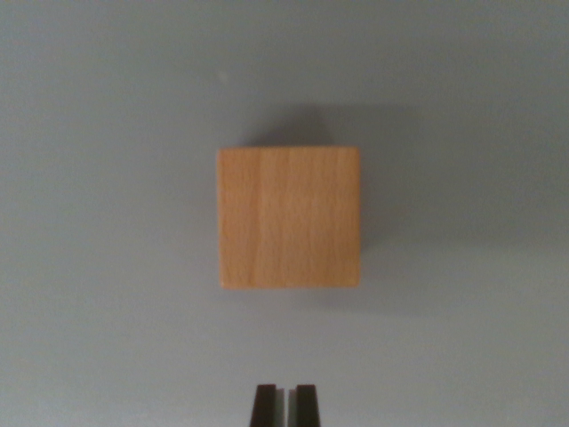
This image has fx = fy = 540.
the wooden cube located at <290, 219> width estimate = 43 mm
